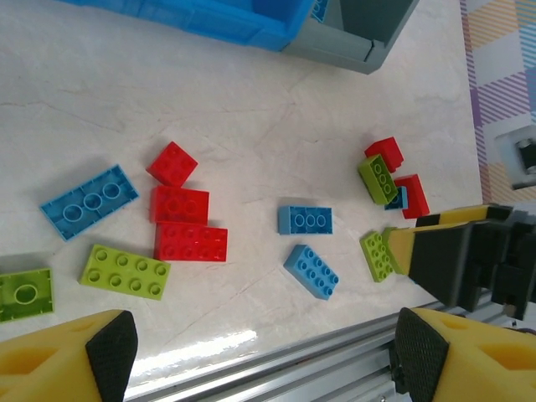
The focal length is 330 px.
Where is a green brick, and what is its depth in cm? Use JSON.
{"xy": [112, 270], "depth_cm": 25.5}
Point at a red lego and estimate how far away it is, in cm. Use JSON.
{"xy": [173, 165], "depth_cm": 29.3}
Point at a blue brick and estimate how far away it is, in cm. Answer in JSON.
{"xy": [85, 205], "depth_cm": 24.6}
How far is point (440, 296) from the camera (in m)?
0.23
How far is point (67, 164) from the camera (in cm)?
26.3
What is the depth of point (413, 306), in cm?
49.2
